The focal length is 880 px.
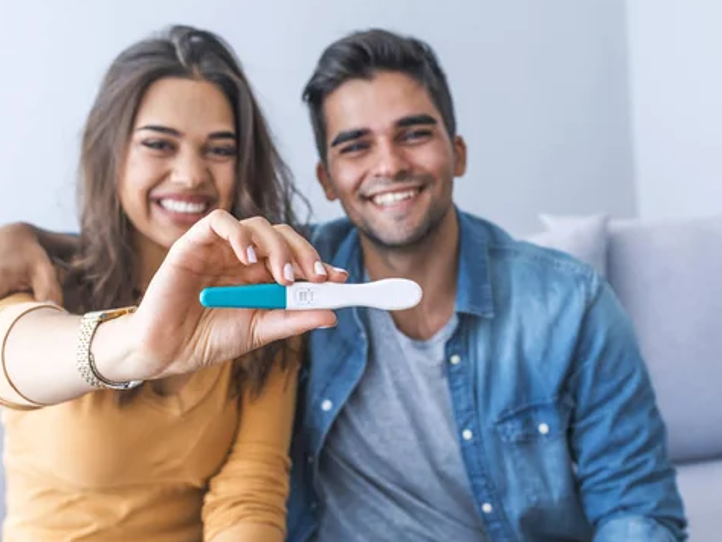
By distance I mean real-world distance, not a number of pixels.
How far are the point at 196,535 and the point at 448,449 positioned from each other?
33cm

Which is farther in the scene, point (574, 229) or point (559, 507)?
point (574, 229)

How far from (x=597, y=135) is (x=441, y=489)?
121 centimetres

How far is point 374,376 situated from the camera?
3.71 ft

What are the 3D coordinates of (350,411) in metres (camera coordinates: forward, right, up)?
(1.13, -0.01, -0.18)

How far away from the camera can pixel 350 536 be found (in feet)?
3.66

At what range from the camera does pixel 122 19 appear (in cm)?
161

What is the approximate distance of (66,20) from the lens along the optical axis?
1.57m

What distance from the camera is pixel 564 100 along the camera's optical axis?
6.59ft

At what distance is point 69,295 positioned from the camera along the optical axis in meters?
1.07

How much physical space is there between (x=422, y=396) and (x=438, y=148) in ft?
1.06

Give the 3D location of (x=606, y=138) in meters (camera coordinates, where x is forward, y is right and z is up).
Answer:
(2.08, 0.58, 0.31)

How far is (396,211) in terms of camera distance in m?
1.12

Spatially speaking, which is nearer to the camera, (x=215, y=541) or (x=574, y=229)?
(x=215, y=541)

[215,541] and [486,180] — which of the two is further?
[486,180]

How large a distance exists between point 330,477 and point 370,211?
13.7 inches

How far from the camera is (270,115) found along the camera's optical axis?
1.74 m

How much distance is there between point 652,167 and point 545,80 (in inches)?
13.7

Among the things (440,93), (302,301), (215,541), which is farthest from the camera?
(440,93)

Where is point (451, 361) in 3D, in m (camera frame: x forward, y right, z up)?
(1.11, 0.11, -0.11)

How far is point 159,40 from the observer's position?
112 centimetres

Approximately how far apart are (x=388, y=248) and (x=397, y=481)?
30 cm

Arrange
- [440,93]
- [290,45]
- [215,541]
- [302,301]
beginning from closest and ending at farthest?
[302,301]
[215,541]
[440,93]
[290,45]
